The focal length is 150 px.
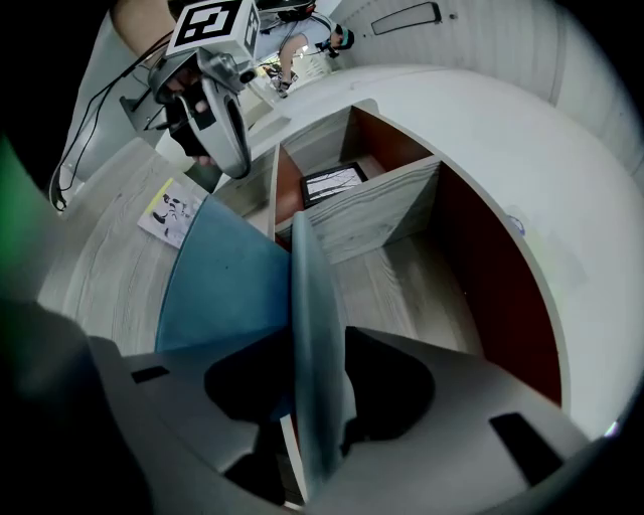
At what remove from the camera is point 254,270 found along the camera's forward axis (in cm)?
10.9

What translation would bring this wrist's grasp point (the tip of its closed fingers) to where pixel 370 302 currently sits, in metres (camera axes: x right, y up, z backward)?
(0.082, -0.019, -0.116)

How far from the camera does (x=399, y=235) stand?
0.756ft

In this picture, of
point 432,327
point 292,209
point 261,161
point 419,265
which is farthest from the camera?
point 261,161

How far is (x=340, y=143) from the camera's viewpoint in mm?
354

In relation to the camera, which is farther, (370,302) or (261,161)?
(261,161)

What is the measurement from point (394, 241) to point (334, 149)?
1.014 ft

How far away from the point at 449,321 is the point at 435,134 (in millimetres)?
478

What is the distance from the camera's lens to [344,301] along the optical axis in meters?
0.241

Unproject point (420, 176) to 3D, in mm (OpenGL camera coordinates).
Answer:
(105, 85, -136)

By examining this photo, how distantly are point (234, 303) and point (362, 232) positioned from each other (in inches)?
6.99

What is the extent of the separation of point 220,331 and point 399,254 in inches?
9.81

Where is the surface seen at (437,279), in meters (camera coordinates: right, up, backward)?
(0.170, -0.035, -0.193)

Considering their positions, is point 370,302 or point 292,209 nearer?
point 370,302

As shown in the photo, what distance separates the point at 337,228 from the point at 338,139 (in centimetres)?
31.4

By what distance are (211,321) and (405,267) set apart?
244 millimetres

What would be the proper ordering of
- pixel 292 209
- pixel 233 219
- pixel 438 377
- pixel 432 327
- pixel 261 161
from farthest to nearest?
pixel 261 161 > pixel 292 209 > pixel 432 327 > pixel 233 219 > pixel 438 377

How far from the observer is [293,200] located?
274mm

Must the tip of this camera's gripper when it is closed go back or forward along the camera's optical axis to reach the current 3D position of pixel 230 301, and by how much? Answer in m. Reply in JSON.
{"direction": "back", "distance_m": 0.025}

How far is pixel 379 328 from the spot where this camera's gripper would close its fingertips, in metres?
0.142

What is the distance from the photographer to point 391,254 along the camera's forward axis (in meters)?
0.238

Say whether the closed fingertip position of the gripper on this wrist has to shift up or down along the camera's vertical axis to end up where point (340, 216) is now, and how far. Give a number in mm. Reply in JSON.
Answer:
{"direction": "up", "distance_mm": 98}

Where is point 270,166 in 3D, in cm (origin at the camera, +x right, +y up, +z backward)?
(-14.6, 25.1, -38.1)

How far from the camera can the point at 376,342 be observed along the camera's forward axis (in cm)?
6.7

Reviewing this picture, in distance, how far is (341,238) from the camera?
0.695 feet

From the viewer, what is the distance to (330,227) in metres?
0.187

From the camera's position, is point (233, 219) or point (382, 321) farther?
point (382, 321)
